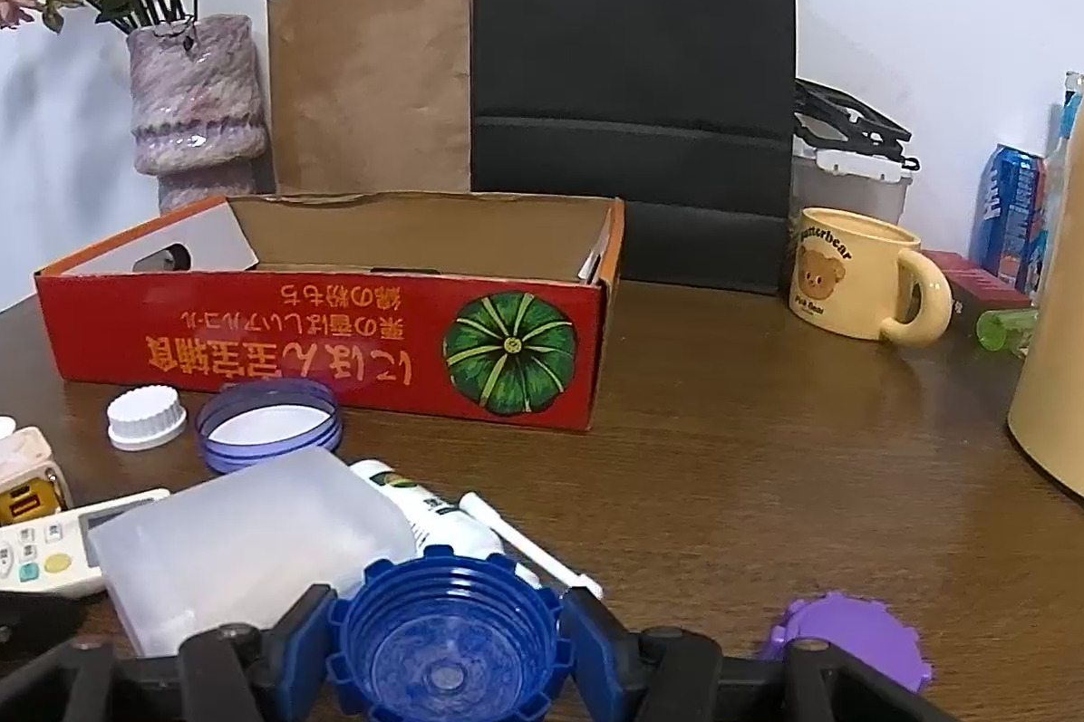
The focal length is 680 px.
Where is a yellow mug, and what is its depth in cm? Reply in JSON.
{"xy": [858, 267], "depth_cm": 39.0}
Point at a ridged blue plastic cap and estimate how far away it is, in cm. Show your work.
Position in the image: (450, 651)
Edge pixels: (332, 636), (565, 677)
Apparent span = √((565 − 332)² + (677 − 636)²) = 237 px
Actual span ≈ 4.4 cm
Depth = focal length × actual span / apparent span = 680 × 4.4 / 237 = 12.6 cm
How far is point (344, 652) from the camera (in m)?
0.12
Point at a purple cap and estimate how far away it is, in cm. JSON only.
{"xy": [864, 627], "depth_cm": 16.6}
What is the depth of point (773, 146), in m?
0.44
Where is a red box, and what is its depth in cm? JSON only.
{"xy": [446, 304], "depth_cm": 28.6}
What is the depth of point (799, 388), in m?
0.34
